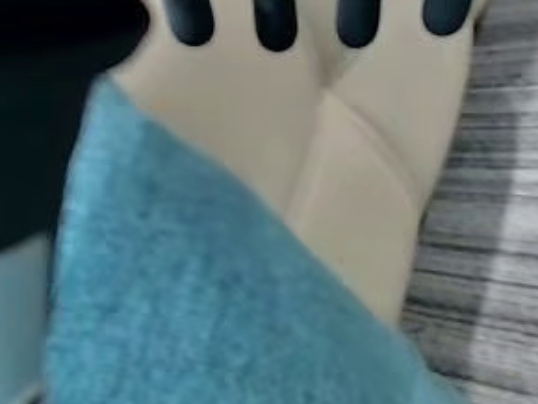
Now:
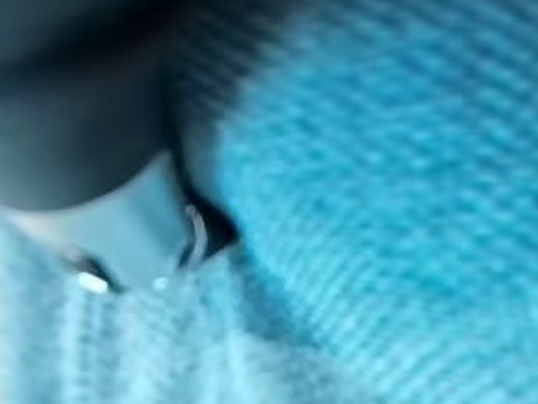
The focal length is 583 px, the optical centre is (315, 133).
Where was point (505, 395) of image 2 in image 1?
out of view
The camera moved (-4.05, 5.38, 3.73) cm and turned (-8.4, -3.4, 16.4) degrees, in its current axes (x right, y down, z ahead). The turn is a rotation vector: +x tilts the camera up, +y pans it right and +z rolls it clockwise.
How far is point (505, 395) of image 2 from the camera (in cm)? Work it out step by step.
In image 1: out of view, so can't triangulate
Depth ≈ 8.3 cm
